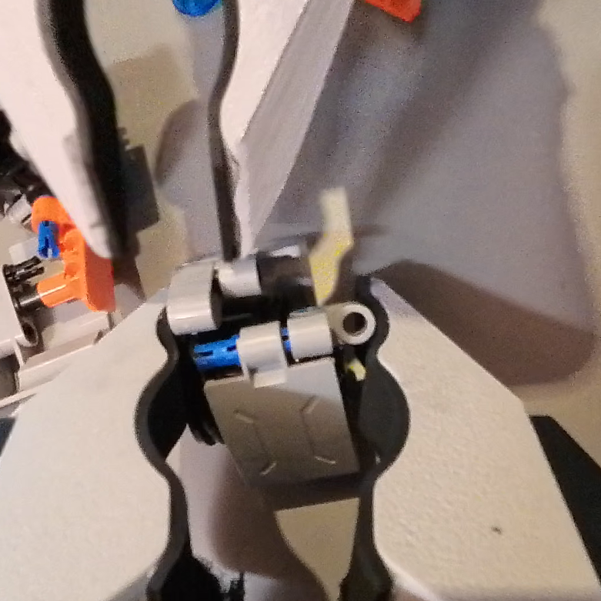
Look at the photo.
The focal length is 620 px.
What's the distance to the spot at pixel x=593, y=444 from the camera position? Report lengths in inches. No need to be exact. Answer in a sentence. The z-distance from the camera to the spot at pixel x=593, y=444 is 5 inches.
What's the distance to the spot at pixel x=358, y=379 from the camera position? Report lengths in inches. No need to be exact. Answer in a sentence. The z-distance from the camera to the spot at pixel x=358, y=379 is 5 inches.
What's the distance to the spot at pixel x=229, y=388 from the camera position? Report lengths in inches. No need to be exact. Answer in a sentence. The z-distance from the camera to the spot at pixel x=229, y=388 is 4 inches.
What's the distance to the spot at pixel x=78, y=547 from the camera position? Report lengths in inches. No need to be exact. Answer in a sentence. The z-distance from the camera to the spot at pixel x=78, y=547 is 3 inches.
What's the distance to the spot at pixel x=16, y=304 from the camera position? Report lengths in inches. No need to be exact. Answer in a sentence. The z-distance from the camera to the spot at pixel x=16, y=304 is 6 inches.
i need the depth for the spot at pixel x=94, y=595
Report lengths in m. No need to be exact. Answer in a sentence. From the viewpoint of this photo, the spot at pixel x=94, y=595 is 0.06 meters away.
